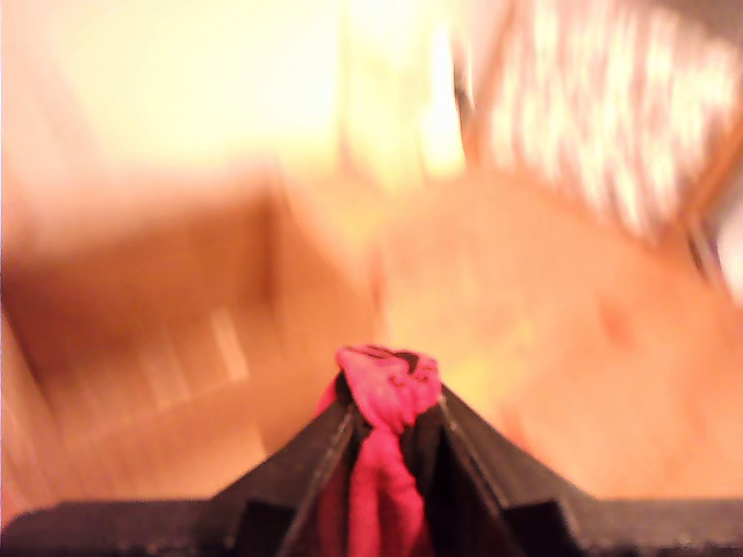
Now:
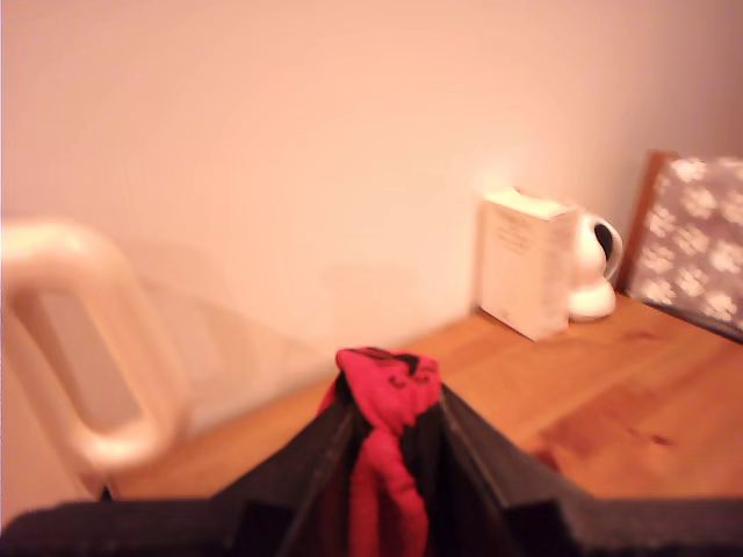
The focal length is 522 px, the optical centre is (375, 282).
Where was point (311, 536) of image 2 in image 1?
on the gripper
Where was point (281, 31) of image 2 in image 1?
out of view
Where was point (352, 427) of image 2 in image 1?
on the gripper
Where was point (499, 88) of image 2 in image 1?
out of view
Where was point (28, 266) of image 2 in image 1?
out of view
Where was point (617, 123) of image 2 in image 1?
out of view
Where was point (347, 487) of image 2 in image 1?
on the gripper
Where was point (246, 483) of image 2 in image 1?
on the gripper
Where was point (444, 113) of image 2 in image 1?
out of view
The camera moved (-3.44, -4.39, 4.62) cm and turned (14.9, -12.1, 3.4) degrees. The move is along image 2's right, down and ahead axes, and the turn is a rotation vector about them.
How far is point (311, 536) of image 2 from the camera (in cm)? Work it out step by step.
Match in image 1: it moves with the camera, so can't triangulate
Estimated depth ~ 7.8 cm
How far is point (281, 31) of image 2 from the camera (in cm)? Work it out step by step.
Match in image 1: out of view, so can't triangulate
Estimated depth ~ 39.3 cm
